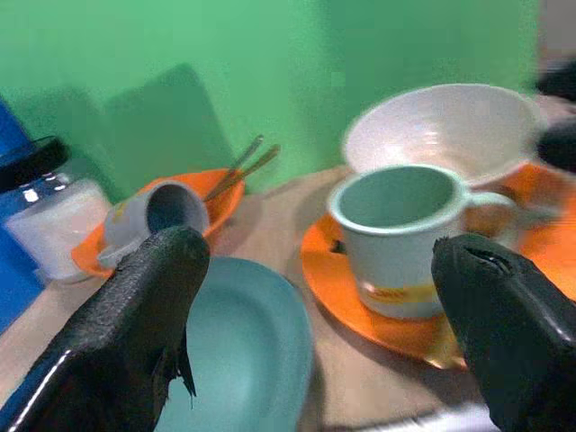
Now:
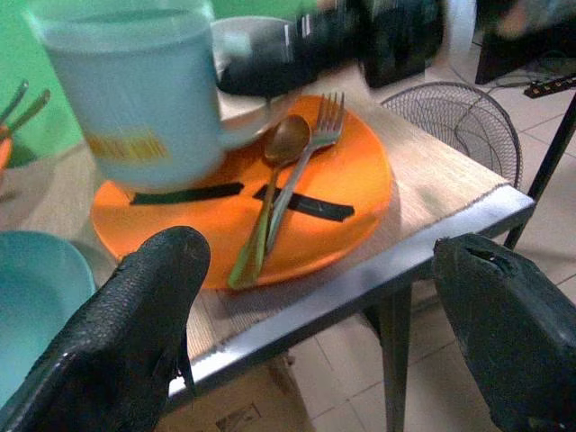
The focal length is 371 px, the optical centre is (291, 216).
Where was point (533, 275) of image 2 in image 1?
on the gripper
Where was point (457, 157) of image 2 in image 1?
out of view
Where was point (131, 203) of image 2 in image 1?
[330, 250]
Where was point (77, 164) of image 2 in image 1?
[282, 203]
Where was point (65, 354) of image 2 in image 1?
on the gripper
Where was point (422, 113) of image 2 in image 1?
out of view
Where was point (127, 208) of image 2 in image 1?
[326, 254]
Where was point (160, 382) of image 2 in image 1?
on the gripper
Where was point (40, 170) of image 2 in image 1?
[251, 204]
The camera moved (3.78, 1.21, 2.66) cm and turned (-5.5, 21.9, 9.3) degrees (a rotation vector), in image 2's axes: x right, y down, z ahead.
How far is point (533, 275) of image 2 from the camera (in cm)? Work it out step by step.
Same point in image 1: it moves with the camera, so can't triangulate
Estimated depth ≈ 7.1 cm
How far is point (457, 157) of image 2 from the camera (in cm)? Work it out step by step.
Same point in image 1: out of view, so can't triangulate
Estimated depth ≈ 28.4 cm
